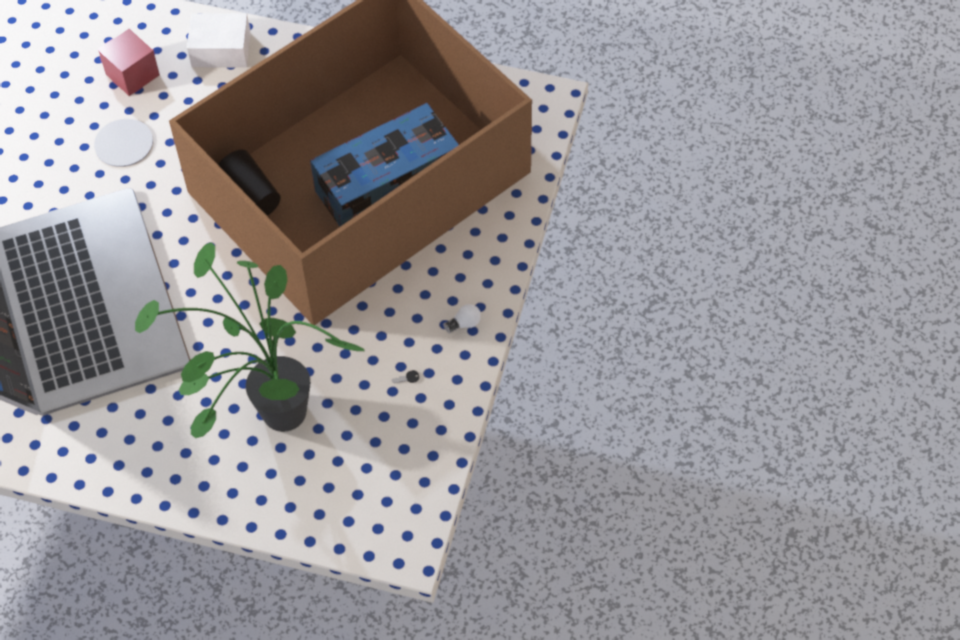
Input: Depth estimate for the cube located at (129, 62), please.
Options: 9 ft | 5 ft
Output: 9 ft
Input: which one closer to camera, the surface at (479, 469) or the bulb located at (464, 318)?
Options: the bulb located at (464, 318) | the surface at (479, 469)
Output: the bulb located at (464, 318)
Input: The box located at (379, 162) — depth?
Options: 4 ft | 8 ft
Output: 8 ft
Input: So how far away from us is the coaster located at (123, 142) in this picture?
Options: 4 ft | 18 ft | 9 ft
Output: 9 ft
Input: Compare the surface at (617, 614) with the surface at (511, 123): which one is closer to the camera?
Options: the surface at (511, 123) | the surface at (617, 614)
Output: the surface at (511, 123)
